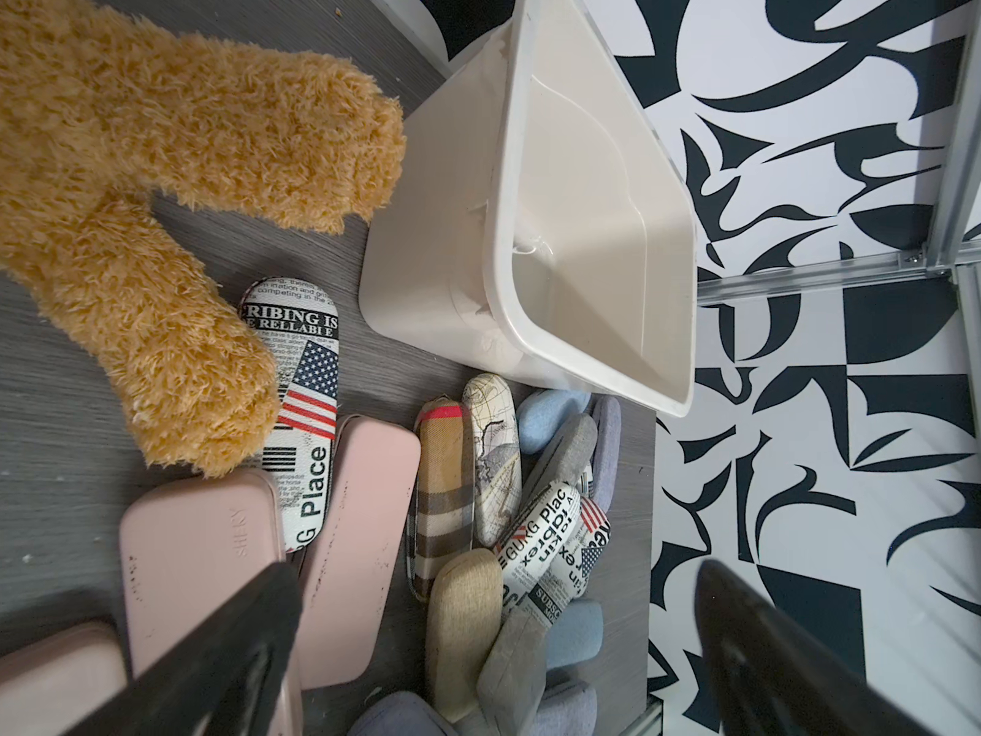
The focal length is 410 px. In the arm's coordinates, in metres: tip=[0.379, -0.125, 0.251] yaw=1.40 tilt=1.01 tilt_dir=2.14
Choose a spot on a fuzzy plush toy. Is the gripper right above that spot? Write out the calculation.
Fuzzy plush toy: at (56, 108)
Where the gripper would land: (220, 493)
Error right in the picture: about -0.076 m
Error up in the picture: about 0.142 m
Picture right, in the arm's axes = (cos(yaw), sin(yaw)) = (cos(1.40), sin(1.40)) = (0.170, 0.985)
Picture up, in the arm's axes = (-sin(yaw), cos(yaw)) = (-0.985, 0.170)
Move = error right * picture right + error up * picture up = -0.076 * (0.170, 0.985) + 0.142 * (-0.985, 0.170) = (-0.153, -0.051) m
Target = tip + move = (0.379, -0.125) + (-0.153, -0.051) = (0.226, -0.176) m
Length of the move = sqrt((-0.153)^2 + (-0.051)^2) = 0.161 m
Lined up (within 0.02 m)? 0.161 >= 0.02, so no
